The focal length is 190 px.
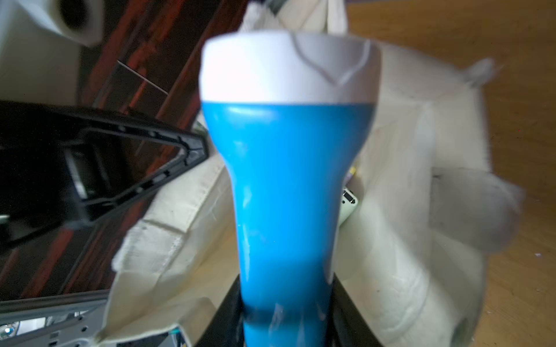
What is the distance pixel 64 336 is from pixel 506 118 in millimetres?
637

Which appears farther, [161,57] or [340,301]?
[161,57]

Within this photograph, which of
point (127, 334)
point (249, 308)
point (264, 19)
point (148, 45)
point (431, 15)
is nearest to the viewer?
point (249, 308)

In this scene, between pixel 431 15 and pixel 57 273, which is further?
pixel 57 273

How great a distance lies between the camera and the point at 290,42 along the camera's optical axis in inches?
1.74

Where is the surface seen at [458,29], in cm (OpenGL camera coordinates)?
(28.0, 20.8, -30.1)

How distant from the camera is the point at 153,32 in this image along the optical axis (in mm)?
433

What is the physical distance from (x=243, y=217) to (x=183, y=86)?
1.840 feet

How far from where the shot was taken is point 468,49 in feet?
0.94

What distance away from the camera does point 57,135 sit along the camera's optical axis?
0.335 ft

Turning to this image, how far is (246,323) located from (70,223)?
11.5 cm

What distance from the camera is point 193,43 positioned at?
0.49m

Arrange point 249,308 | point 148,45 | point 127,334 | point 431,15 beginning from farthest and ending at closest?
point 148,45
point 431,15
point 127,334
point 249,308

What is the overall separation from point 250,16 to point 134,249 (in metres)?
0.15

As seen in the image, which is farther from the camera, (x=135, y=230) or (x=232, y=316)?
(x=135, y=230)

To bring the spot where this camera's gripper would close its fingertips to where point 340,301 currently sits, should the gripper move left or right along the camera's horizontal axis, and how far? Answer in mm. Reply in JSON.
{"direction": "right", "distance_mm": 19}

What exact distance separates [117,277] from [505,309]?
13.94 inches

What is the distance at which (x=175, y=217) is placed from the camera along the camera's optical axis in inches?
5.34

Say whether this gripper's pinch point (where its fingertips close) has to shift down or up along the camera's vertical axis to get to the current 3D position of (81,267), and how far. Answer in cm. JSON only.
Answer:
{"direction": "down", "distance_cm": 19.7}

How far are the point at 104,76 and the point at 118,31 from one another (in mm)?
91

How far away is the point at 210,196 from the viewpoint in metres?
0.14

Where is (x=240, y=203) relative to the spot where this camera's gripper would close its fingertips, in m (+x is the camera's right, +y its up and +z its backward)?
(-0.017, 0.042, 0.033)

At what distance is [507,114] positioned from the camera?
0.24m

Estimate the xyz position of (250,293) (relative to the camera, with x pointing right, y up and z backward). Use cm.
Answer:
(-1.0, -3.9, -6.7)

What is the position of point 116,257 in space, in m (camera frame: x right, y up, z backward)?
(-0.110, -0.054, -0.132)

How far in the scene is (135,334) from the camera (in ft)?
0.42

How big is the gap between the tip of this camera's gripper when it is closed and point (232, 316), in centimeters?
3.2
